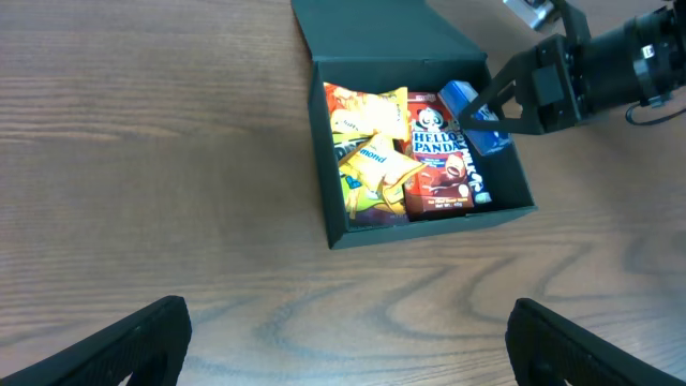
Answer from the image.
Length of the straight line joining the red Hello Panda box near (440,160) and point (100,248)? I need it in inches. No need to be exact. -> 14 in
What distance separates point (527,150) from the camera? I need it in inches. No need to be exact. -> 18 in
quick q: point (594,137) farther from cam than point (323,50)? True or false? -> true
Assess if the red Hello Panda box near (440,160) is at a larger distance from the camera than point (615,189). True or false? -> false
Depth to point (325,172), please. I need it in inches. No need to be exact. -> 14 in
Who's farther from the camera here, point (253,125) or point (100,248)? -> point (253,125)
